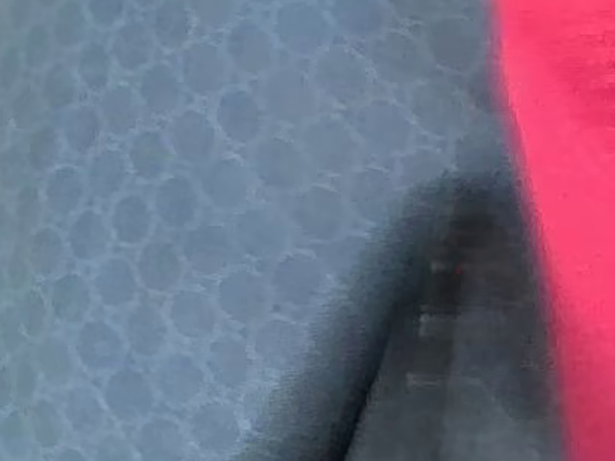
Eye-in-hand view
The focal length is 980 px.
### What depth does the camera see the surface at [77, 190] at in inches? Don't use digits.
Six inches.

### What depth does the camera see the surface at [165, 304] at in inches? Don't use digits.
Six inches.

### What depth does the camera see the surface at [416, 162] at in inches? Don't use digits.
Five inches.

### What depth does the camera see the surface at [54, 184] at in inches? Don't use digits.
Six inches.

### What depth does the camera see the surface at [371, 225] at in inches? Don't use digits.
Five inches.

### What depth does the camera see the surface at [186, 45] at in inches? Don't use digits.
Six inches.

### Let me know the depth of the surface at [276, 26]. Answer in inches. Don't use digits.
Five inches.

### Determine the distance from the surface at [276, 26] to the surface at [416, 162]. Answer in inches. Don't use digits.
One inch.

